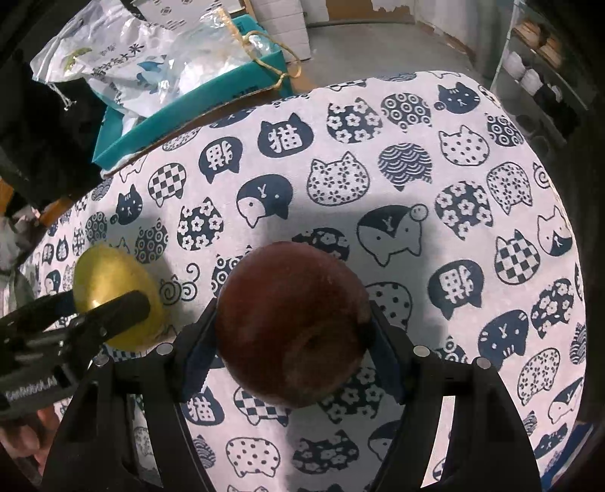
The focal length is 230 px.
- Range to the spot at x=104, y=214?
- The spot at x=104, y=214 appears at a camera distance of 17.9cm.
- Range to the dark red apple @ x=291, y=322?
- The dark red apple @ x=291, y=322 appears at a camera distance of 7.4cm.
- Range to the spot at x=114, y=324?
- The spot at x=114, y=324 appears at a camera distance of 9.0cm.
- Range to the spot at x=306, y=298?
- The spot at x=306, y=298 appears at a camera distance of 7.6cm.
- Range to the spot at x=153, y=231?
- The spot at x=153, y=231 appears at a camera distance of 17.1cm.
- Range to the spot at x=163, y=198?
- The spot at x=163, y=198 appears at a camera distance of 17.1cm.
